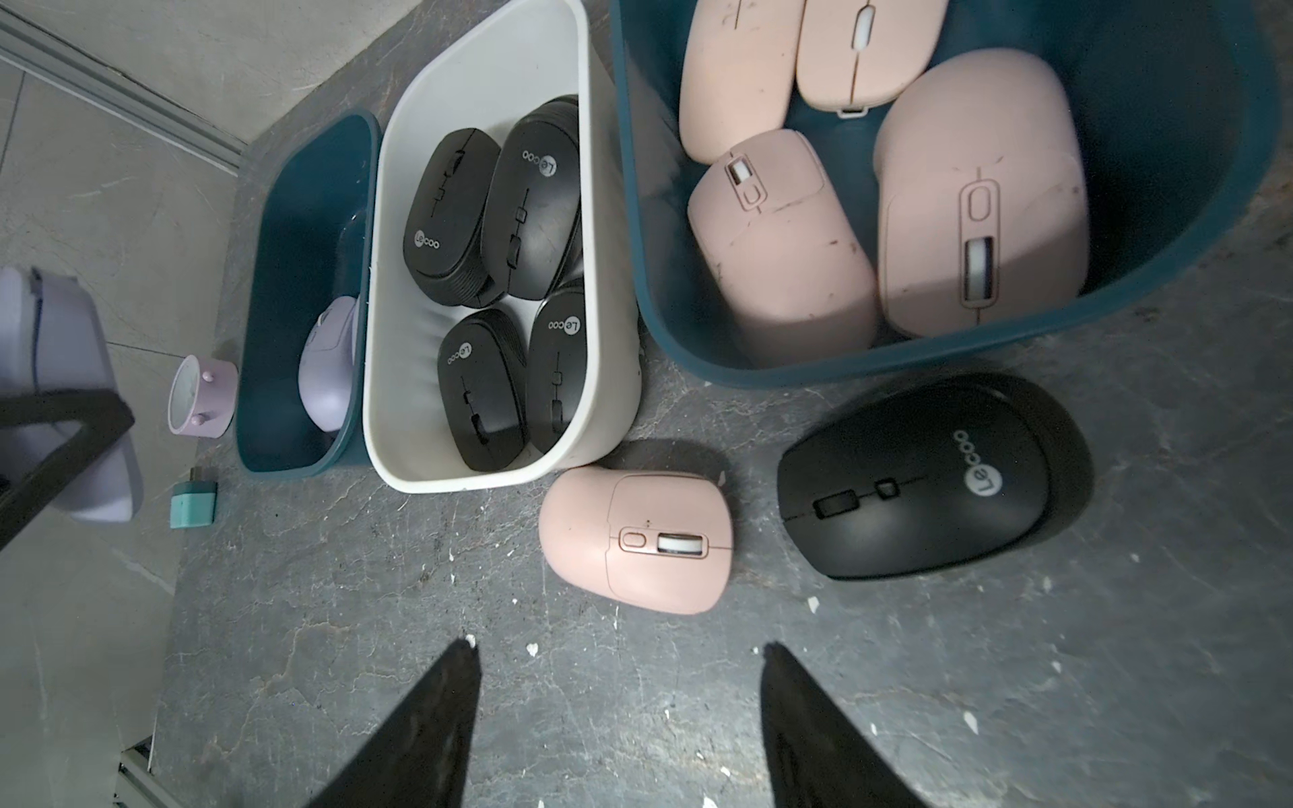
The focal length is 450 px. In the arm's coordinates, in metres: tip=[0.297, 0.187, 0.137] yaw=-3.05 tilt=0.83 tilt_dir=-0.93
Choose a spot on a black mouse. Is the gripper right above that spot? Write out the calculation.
Black mouse: at (949, 475)
Going straight down, the gripper lands at: (767, 583)
Gap right in the image ≈ 0.070 m
Gap up in the image ≈ 0.040 m
Image right, in the arm's axes = (cos(yaw), sin(yaw)) = (cos(-3.05), sin(-3.05)) = (-0.996, -0.091)
Image up, in the arm's axes = (-sin(yaw), cos(yaw)) = (0.091, -0.996)
Move = gap right * image right + gap up * image up = 0.070 * (-0.996, -0.091) + 0.040 * (0.091, -0.996) = (-0.066, -0.046) m
Goal = tip + move = (0.297, 0.187) + (-0.066, -0.046) = (0.231, 0.141) m
Length of the move = sqrt((-0.066)^2 + (-0.046)^2) = 0.080 m
Lined up (within 0.02 m)? 0.080 >= 0.02, so no
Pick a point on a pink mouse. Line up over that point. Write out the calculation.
Pink mouse: at (635, 531)
Going straight down, the gripper lands at: (767, 583)
Gap right in the image ≈ -0.048 m
Gap up in the image ≈ 0.021 m
Image right, in the arm's axes = (cos(yaw), sin(yaw)) = (cos(-3.05), sin(-3.05)) = (-0.996, -0.091)
Image up, in the arm's axes = (-sin(yaw), cos(yaw)) = (0.091, -0.996)
Move = gap right * image right + gap up * image up = -0.048 * (-0.996, -0.091) + 0.021 * (0.091, -0.996) = (0.050, -0.017) m
Goal = tip + move = (0.297, 0.187) + (0.050, -0.017) = (0.347, 0.170) m
Length of the move = sqrt(0.050^2 + (-0.017)^2) = 0.053 m
Already lined up (within 0.02 m)? 0.053 >= 0.02, so no
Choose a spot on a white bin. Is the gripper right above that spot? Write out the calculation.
White bin: at (522, 60)
Going straight down, the gripper lands at: (767, 583)
Gap right in the image ≈ -0.111 m
Gap up in the image ≈ 0.273 m
Image right, in the arm's axes = (cos(yaw), sin(yaw)) = (cos(-3.05), sin(-3.05)) = (-0.996, -0.091)
Image up, in the arm's axes = (-sin(yaw), cos(yaw)) = (0.091, -0.996)
Move = gap right * image right + gap up * image up = -0.111 * (-0.996, -0.091) + 0.273 * (0.091, -0.996) = (0.135, -0.262) m
Goal = tip + move = (0.297, 0.187) + (0.135, -0.262) = (0.432, -0.075) m
Length of the move = sqrt(0.135^2 + (-0.262)^2) = 0.295 m
Lined up (within 0.02 m)? 0.295 >= 0.02, so no
